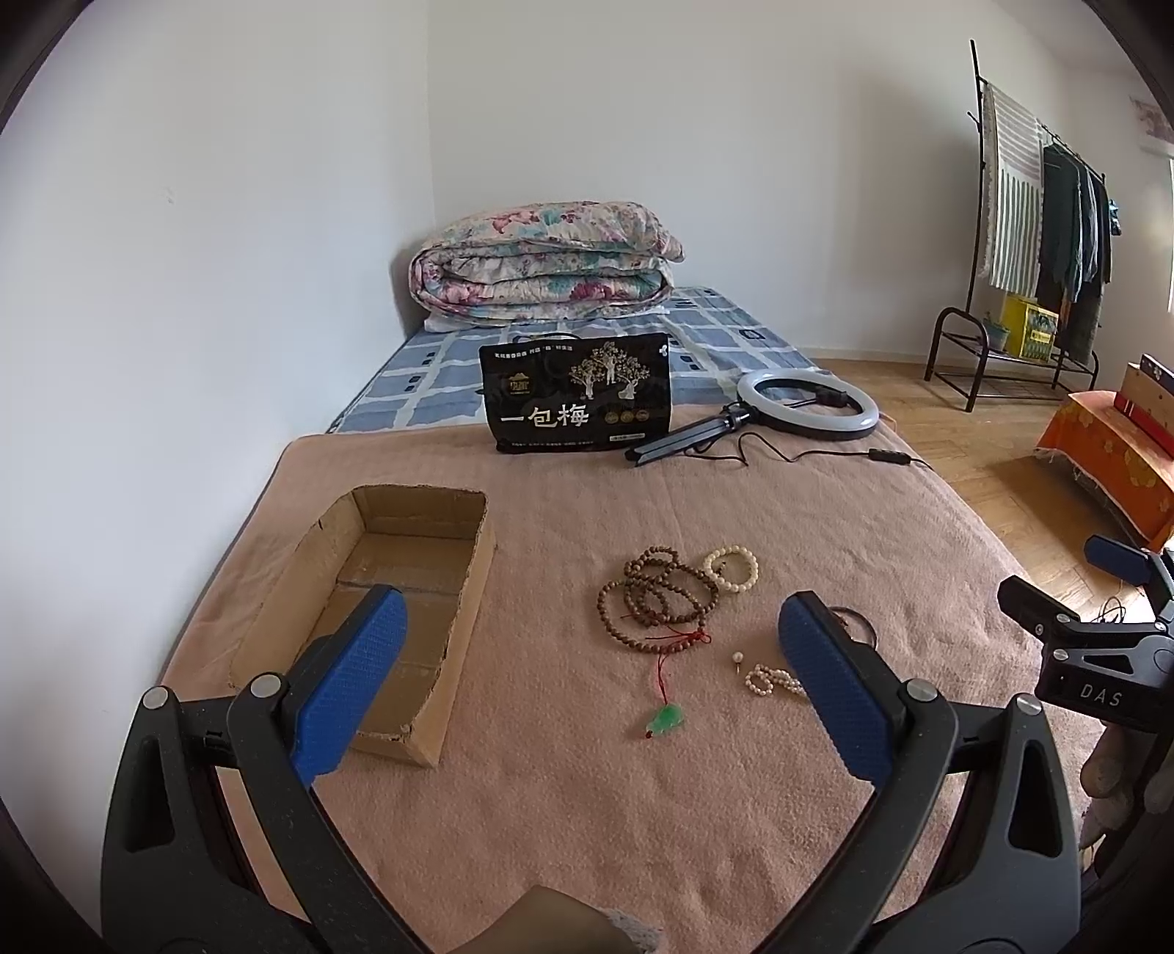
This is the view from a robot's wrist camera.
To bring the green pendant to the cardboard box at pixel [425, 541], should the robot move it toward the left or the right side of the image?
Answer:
Left.
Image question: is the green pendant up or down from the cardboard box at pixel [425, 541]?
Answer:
Down.
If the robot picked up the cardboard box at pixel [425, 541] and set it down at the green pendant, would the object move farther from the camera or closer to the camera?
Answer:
Closer.
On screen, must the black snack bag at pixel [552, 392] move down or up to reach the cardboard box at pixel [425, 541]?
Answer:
Down.
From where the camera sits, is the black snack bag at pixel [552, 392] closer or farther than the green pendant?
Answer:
Farther.
